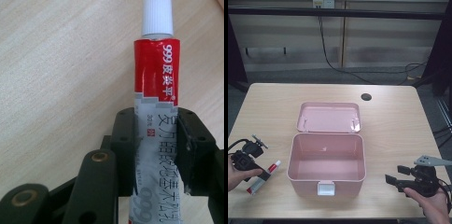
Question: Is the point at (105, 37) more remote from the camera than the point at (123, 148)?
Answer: Yep

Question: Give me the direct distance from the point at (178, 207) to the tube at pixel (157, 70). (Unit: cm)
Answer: 6.5

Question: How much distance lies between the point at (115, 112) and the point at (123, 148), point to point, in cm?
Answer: 6.0

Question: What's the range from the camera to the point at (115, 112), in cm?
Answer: 13.4

